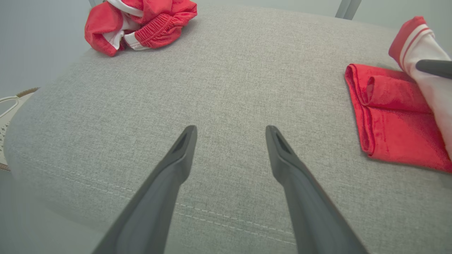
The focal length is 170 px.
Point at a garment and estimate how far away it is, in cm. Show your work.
Location: (148, 21)
Endpoints: (84, 28), (181, 28)
Size in the image = 181 - 84 = 97 px
Actual size ~ 13.2 cm
Depth = focal length * actual size / size in the image = 170 * 13.2 / 97 = 23.1 cm
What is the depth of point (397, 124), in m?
0.161
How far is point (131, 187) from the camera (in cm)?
14.8
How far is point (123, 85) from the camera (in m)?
0.199
